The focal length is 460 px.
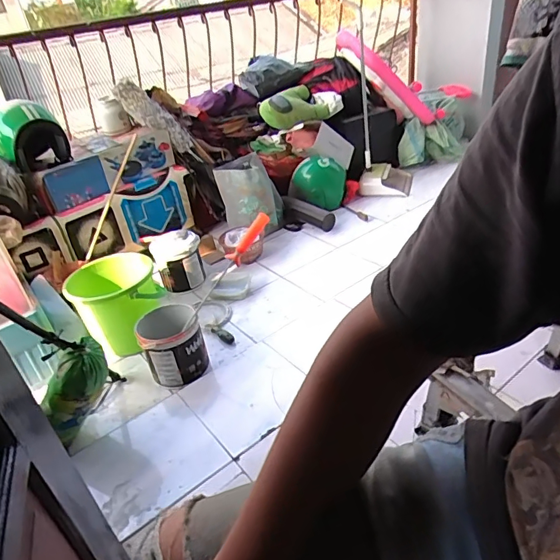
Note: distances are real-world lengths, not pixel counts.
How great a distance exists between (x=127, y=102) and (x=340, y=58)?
120.8 centimetres

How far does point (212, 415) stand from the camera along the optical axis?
1154 mm

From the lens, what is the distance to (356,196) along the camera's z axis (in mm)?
2111

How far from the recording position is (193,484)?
0.99 meters

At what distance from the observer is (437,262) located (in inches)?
11.12

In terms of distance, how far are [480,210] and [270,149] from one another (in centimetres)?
199.2

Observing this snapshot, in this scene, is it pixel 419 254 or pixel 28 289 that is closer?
pixel 419 254

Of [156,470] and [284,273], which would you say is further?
[284,273]

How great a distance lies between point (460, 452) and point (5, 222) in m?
1.59

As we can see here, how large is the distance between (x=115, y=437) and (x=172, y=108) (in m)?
1.30

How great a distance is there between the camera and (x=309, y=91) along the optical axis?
2.20 meters

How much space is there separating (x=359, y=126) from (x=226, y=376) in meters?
1.51

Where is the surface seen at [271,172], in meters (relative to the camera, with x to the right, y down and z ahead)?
(-0.038, -0.475, 2.036)

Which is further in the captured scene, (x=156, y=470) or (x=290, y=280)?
(x=290, y=280)

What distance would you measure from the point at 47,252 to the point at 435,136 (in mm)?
1895

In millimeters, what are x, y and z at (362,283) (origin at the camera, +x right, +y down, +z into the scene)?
(279, 11, 1551)

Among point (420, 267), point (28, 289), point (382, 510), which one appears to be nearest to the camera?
point (420, 267)

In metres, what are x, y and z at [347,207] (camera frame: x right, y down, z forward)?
(0.299, -0.320, 2.044)

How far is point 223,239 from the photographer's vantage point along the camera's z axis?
6.118ft

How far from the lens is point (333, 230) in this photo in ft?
6.31

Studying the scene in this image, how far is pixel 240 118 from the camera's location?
208.5 centimetres

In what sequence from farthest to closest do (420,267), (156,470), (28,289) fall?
1. (28,289)
2. (156,470)
3. (420,267)

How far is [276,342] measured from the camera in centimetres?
136.6
